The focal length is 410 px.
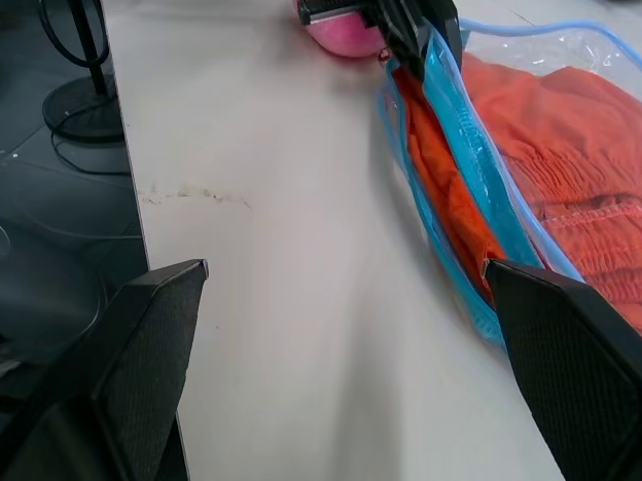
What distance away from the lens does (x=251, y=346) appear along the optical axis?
0.159 m

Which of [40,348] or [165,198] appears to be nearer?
[165,198]

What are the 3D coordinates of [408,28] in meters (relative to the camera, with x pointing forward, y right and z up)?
(0.213, 0.046, 0.112)

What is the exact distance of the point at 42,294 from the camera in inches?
12.29

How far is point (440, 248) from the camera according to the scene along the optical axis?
7.40 inches

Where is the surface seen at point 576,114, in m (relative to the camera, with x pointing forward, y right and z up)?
(0.236, 0.148, 0.073)

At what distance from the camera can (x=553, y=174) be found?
20.4 cm

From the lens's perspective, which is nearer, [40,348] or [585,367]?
[585,367]

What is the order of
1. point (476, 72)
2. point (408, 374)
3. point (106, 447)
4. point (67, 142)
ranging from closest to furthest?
point (106, 447) < point (408, 374) < point (476, 72) < point (67, 142)

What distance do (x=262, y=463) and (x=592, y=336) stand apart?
0.109 m

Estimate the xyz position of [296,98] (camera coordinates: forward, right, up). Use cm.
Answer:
(25.6, -1.5, 9.0)

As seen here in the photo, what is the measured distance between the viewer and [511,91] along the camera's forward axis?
9.59 inches

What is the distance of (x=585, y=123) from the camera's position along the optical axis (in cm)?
23.0

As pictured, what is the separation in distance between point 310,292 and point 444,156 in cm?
9.1

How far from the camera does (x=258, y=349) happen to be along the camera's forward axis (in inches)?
6.25

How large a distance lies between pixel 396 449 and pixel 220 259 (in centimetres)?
10.5

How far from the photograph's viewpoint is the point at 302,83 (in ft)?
0.875

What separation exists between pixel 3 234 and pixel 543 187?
14.22 inches

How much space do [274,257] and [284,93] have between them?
0.406 feet

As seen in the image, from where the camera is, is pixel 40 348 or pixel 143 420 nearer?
pixel 143 420

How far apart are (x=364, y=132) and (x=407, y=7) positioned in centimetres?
6.9

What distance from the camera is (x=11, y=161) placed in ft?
3.017

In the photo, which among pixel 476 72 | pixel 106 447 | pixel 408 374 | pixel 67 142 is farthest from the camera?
pixel 67 142
